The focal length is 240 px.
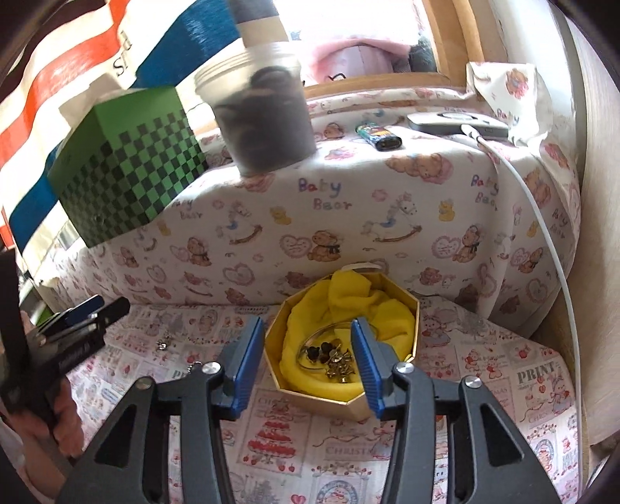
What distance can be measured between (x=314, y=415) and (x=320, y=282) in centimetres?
11.5

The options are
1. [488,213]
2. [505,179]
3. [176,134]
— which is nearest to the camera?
[505,179]

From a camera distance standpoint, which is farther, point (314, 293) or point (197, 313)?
point (197, 313)

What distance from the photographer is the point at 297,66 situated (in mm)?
142

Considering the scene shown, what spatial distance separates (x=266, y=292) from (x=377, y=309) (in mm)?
121

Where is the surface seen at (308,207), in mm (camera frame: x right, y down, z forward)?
(0, -41, 174)

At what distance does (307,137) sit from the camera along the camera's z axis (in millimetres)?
182

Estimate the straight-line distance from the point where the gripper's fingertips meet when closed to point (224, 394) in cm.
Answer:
6.9

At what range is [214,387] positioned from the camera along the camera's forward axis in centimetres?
6.9

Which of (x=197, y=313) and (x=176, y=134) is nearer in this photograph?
(x=176, y=134)

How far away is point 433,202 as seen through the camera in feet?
0.505

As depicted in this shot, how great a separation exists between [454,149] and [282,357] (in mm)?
209

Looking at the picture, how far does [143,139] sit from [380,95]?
0.815 feet

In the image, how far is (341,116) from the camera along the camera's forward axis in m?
0.219

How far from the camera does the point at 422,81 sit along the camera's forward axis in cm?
20.6

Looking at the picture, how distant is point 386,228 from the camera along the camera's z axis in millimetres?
173

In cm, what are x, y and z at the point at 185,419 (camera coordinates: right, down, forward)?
(-3.5, 4.5, 5.0)

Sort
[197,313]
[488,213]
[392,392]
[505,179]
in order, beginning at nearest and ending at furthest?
[392,392], [505,179], [488,213], [197,313]

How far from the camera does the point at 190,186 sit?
0.228m

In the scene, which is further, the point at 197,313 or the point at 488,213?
the point at 197,313

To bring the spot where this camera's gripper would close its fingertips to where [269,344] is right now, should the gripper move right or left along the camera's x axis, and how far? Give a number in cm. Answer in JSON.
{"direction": "left", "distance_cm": 3.3}

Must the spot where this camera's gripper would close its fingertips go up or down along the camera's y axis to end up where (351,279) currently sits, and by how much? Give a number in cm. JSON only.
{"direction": "up", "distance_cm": 2.1}

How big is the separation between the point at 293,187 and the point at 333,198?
0.030m

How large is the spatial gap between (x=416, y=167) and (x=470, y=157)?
1.75 inches

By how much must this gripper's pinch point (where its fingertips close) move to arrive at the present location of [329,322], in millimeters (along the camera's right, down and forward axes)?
(18, 19, 81)

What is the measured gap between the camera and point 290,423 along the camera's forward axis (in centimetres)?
15.4

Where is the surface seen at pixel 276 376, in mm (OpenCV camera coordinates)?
(-23, 81, 154)
